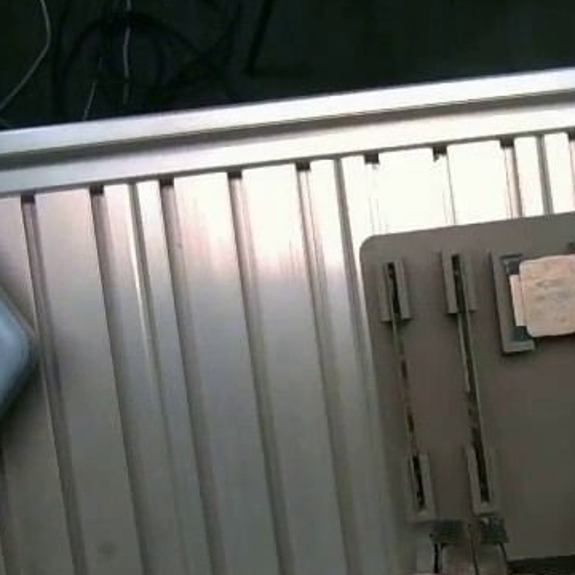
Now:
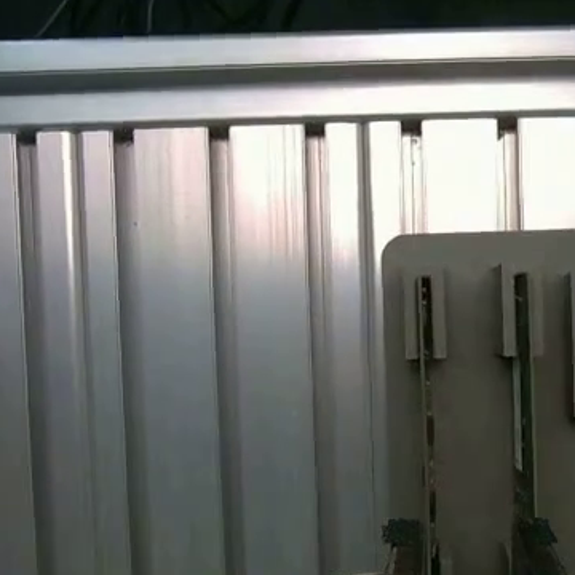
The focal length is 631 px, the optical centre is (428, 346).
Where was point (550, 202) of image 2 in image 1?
[475, 202]
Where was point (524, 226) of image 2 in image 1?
[457, 221]
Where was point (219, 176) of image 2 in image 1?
[237, 206]
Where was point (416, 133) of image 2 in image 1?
[375, 162]
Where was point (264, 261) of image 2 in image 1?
[276, 264]
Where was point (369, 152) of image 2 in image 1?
[343, 179]
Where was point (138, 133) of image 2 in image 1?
[176, 180]
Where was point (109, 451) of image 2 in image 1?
[177, 410]
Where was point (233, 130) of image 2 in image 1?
[245, 172]
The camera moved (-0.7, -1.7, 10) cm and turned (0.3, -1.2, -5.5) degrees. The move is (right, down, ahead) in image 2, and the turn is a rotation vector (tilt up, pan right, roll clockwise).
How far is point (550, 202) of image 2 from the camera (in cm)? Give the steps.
Same point in image 1: (475, 202)
Lens distortion: small
Without the rotation = (475, 202) rotated by (-0.3, 1.2, 5.5) degrees = (502, 211)
Disparity in x = 502 - 550 = -48 px
Pixels from centre = 502 - 428 = 74 px
Depth = (focal length * move right - pixels from centre * move ahead) / disparity = (631 * (-0.7) - 74 * 10) / (-48) = (-441.7 - 740) / (-48) = -1181.7 / (-48) = 24.6 cm
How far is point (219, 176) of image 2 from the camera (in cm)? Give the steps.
Same point in image 1: (237, 206)
Lens distortion: small
Without the rotation = (237, 206) rotated by (-0.3, 1.2, 5.5) degrees = (266, 193)
Disparity in x = 266 - 219 = 47 px
Pixels from centre = 266 - 428 = -162 px
Depth = (focal length * move right - pixels from centre * move ahead) / disparity = (631 * (-0.7) - (-162) * 10) / 47 = (-441.7 - (-1620)) / 47 = 1178.3 / 47 = 25.1 cm
